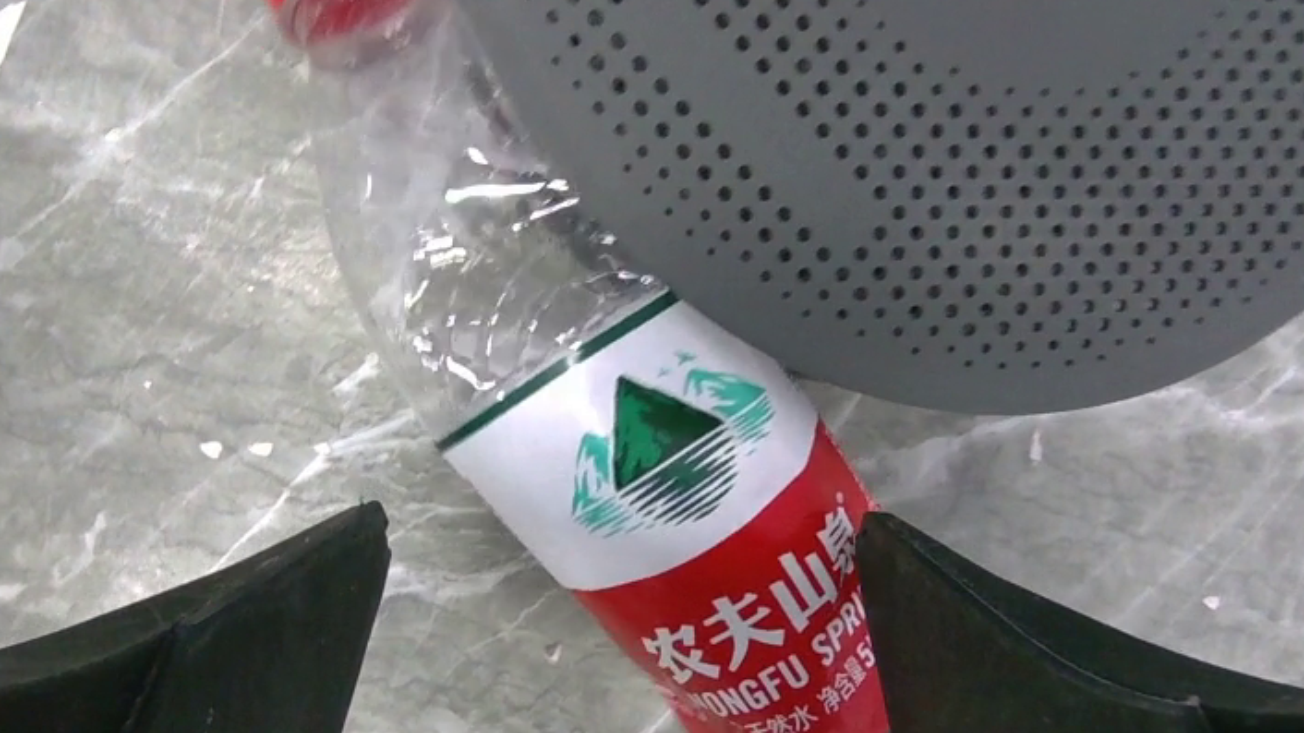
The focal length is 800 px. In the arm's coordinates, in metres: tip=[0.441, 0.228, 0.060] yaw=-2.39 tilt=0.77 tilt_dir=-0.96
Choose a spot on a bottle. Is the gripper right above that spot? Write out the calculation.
Bottle: at (636, 438)
Going straight down, the gripper lands at: (617, 526)
Error right in the picture ≈ 0.002 m
Error up in the picture ≈ 0.018 m
Picture right, in the arm's axes = (cos(yaw), sin(yaw)) = (cos(-2.39), sin(-2.39)) = (-0.731, -0.683)
Picture up, in the arm's axes = (-sin(yaw), cos(yaw)) = (0.683, -0.731)
Move = error right × picture right + error up × picture up = 0.002 × (-0.731, -0.683) + 0.018 × (0.683, -0.731) = (0.011, -0.015) m
Target = tip + move = (0.441, 0.228) + (0.011, -0.015) = (0.452, 0.213) m
Length of the move = √(0.011² + (-0.015)²) = 0.019 m
Lined up (within 0.02 m)? 0.019 < 0.02, so yes
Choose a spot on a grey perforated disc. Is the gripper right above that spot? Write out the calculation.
Grey perforated disc: at (1000, 194)
Going straight down, the gripper lands at: (617, 526)
Error right in the picture ≈ 0.063 m
Error up in the picture ≈ 0.059 m
Picture right, in the arm's axes = (cos(yaw), sin(yaw)) = (cos(-2.39), sin(-2.39)) = (-0.731, -0.683)
Picture up, in the arm's axes = (-sin(yaw), cos(yaw)) = (0.683, -0.731)
Move = error right × picture right + error up × picture up = 0.063 × (-0.731, -0.683) + 0.059 × (0.683, -0.731) = (-0.006, -0.086) m
Target = tip + move = (0.441, 0.228) + (-0.006, -0.086) = (0.435, 0.142) m
Length of the move = √((-0.006)² + (-0.086)²) = 0.086 m
Lined up (within 0.02 m)? 0.086 ≥ 0.02, so no
